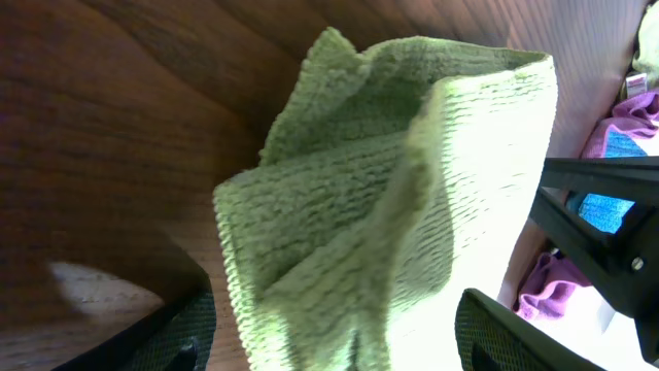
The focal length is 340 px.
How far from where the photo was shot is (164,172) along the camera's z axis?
0.08m

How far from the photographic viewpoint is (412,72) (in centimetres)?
9.9

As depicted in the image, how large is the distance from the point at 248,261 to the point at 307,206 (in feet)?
0.06

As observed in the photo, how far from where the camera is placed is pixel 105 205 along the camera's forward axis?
0.07 m

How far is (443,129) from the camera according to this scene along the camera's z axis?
0.09 metres

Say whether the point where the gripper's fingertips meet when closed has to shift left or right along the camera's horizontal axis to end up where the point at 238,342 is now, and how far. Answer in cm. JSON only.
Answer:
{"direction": "left", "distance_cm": 3.1}

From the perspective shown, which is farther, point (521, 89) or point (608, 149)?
point (608, 149)

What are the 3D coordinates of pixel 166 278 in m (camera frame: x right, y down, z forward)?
(-0.044, 0.025, 0.088)

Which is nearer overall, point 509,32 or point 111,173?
point 111,173

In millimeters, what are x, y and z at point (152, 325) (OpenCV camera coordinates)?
(-37, 29, 69)

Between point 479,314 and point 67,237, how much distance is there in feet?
0.31

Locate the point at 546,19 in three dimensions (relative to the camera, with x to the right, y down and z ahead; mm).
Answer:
(132, -103, 204)

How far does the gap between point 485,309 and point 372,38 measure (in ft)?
0.28

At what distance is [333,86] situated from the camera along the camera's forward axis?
0.286 feet

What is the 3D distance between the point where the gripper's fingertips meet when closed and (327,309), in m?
0.01

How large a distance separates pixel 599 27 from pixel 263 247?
368 millimetres

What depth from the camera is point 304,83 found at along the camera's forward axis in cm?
8.4

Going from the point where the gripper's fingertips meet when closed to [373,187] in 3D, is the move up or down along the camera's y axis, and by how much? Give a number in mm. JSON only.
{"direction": "up", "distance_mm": 34}

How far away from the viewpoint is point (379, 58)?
0.09 meters

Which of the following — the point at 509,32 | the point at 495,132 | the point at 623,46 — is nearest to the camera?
the point at 495,132

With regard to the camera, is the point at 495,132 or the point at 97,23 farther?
the point at 495,132

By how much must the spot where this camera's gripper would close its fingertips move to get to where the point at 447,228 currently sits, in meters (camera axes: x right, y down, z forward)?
(0.038, -0.020, 0.012)

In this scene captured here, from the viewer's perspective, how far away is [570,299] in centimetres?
51.8

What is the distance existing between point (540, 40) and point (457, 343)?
0.20 meters

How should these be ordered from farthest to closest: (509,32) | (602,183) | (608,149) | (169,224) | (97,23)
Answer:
(608,149) → (509,32) → (602,183) → (169,224) → (97,23)

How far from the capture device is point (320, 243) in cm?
8.6

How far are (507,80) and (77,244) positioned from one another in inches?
5.02
